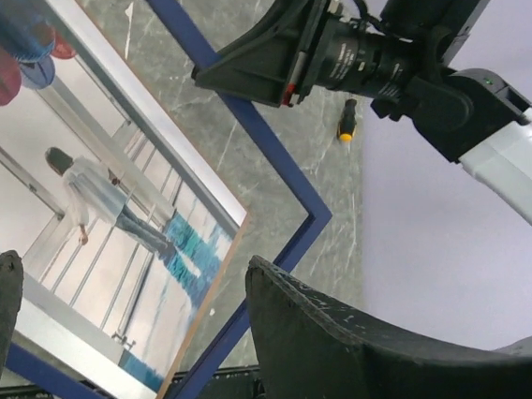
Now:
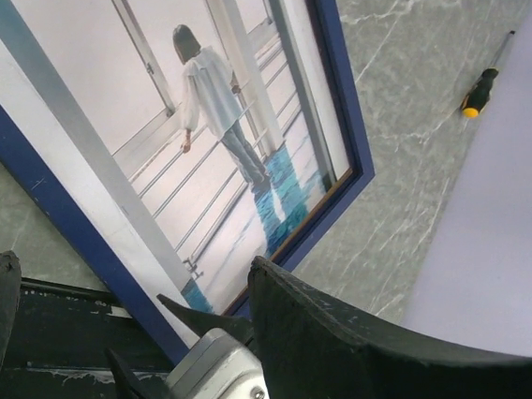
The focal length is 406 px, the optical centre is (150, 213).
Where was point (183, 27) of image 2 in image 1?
[52, 149]
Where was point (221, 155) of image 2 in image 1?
[119, 237]
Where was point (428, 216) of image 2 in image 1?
[347, 231]
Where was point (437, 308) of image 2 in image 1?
[390, 311]
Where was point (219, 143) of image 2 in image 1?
[114, 228]
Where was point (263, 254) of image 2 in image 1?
[190, 309]
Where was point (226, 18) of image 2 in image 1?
[88, 131]
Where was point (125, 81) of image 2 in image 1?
[12, 204]
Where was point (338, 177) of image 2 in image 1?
[240, 224]
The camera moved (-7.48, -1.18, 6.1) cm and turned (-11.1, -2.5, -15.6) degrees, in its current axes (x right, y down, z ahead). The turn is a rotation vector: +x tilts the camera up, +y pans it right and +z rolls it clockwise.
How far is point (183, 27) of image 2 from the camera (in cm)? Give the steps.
Same point in image 1: (52, 149)
Lens distortion: small
Corrected for the turn = (52, 149) rotated by (11.1, 2.5, 15.6) degrees = (98, 43)
Parallax in x = 98 - 183 = -85 px
Pixels from centre = 98 - 150 = -52 px
Depth = (focal length * move right - pixels from centre * move ahead) / parallax = (406 * (-7.48) - (-52) * 6.1) / (-85) = (-3036.88 - (-317.2)) / (-85) = -2719.68 / (-85) = 32.0 cm
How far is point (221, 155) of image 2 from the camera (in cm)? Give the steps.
Same point in image 1: (119, 237)
Lens distortion: small
Corrected for the turn = (119, 237) rotated by (11.1, 2.5, 15.6) degrees = (142, 152)
Parallax in x = 142 - 221 = -79 px
Pixels from centre = 142 - 150 = -8 px
Depth = (focal length * move right - pixels from centre * move ahead) / parallax = (406 * (-7.48) - (-8) * 6.1) / (-79) = (-3036.88 - (-48.8)) / (-79) = -2988.08 / (-79) = 37.8 cm
